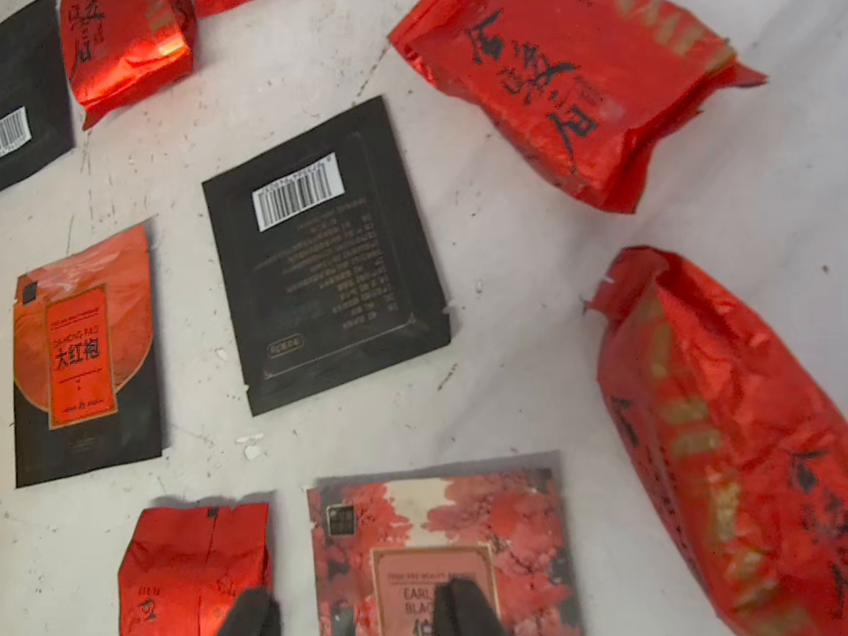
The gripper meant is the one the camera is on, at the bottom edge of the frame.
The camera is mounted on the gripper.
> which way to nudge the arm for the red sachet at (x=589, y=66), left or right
right
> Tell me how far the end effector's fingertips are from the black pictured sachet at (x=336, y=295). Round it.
12 centimetres
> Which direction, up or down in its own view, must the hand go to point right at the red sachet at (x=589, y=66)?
up
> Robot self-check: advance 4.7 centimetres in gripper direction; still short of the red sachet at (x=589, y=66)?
yes
